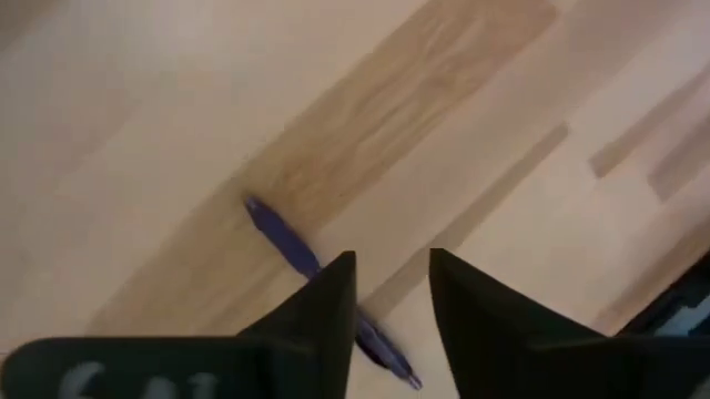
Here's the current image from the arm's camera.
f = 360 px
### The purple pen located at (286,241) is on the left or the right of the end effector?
left

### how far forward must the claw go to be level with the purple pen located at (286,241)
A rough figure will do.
5 centimetres

